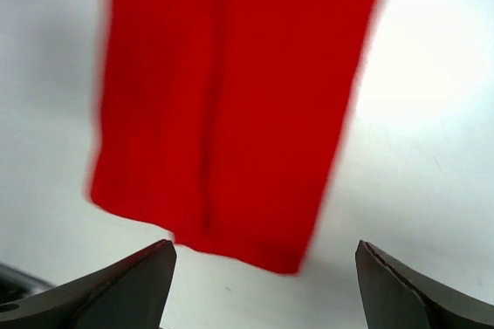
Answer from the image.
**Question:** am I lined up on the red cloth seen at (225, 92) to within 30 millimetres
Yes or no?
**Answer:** No.

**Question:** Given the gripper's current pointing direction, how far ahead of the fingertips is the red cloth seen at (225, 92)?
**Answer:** 6.4 inches ahead.

